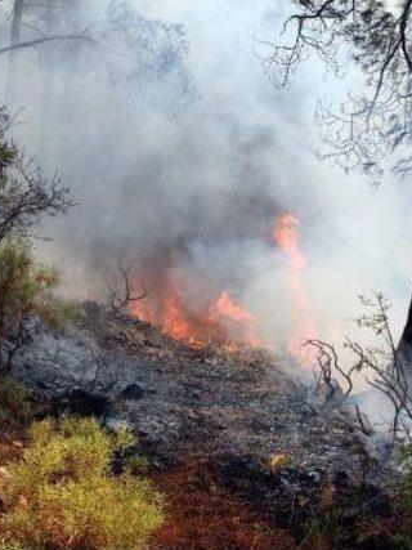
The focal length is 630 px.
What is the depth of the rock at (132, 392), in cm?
616.8
